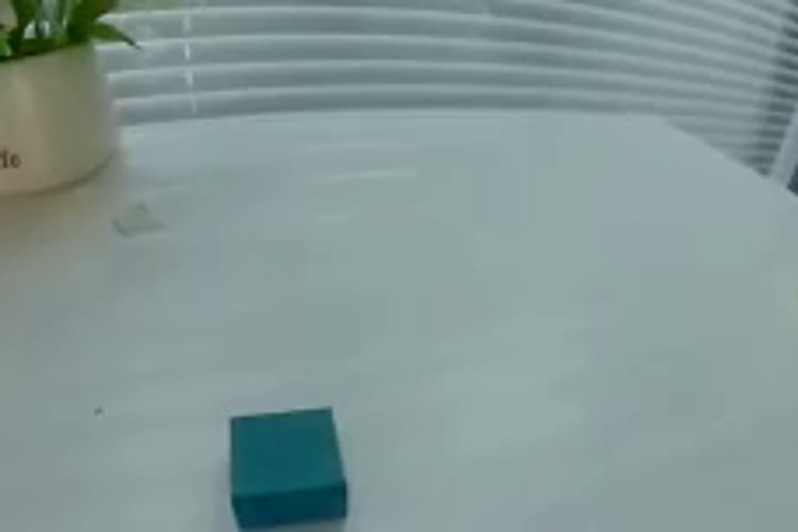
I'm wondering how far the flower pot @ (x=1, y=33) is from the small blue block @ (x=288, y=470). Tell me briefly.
The small blue block @ (x=288, y=470) and the flower pot @ (x=1, y=33) sit about 26.1cm from each other.
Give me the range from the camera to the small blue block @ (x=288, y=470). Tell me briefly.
The distance between the lens and the small blue block @ (x=288, y=470) is 13.5cm.
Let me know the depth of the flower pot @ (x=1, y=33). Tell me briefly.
In camera coordinates, the flower pot @ (x=1, y=33) has a depth of 20.1cm.
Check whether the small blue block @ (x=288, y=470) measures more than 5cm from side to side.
Nope.
